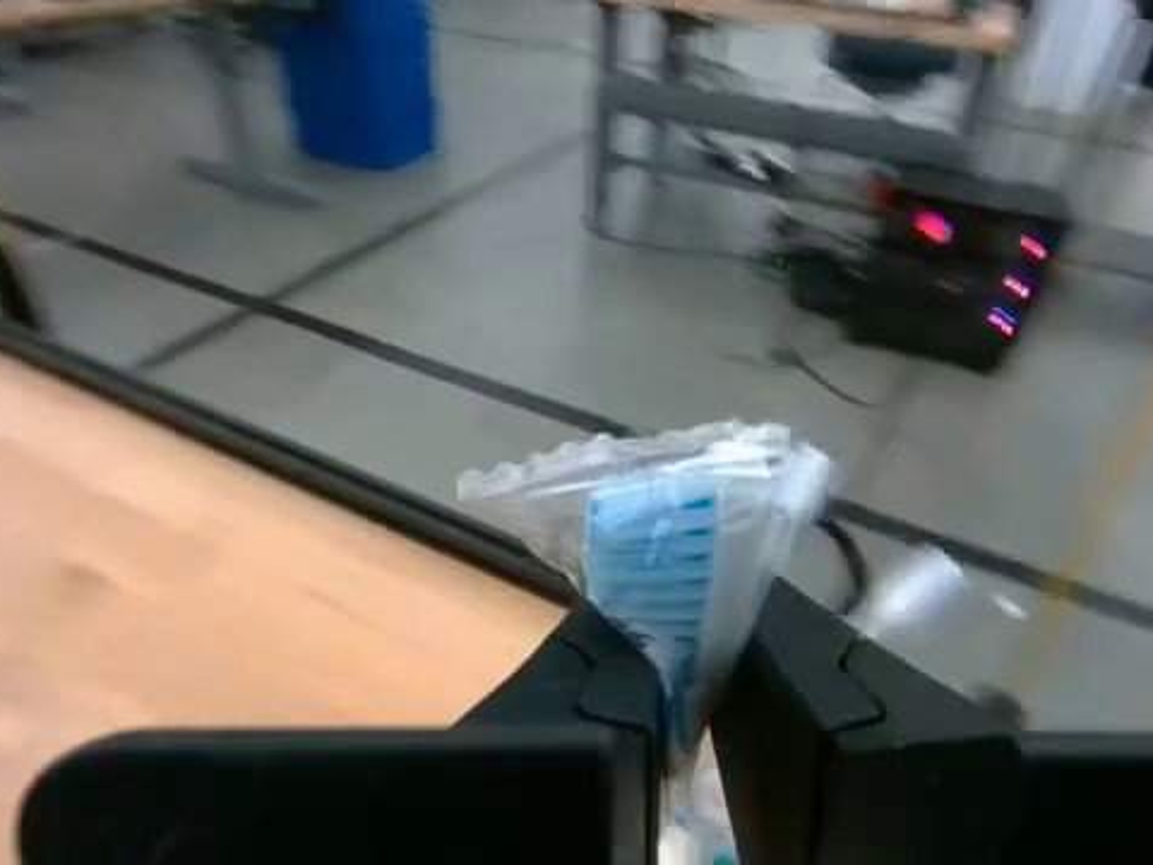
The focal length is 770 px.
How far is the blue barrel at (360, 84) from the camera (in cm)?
311.7
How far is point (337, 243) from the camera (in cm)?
267.0
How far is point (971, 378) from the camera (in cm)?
217.3
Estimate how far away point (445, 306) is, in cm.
236.3
